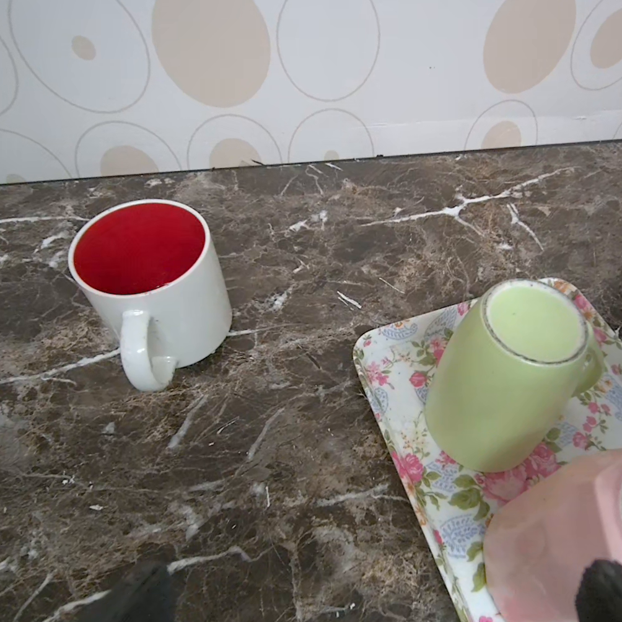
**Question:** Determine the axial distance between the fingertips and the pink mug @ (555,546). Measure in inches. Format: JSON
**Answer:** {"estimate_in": 2.6}

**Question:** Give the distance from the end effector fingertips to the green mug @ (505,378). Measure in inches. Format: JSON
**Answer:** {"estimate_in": 5.6}

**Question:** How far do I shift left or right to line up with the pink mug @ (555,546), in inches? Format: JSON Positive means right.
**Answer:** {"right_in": 3.2}

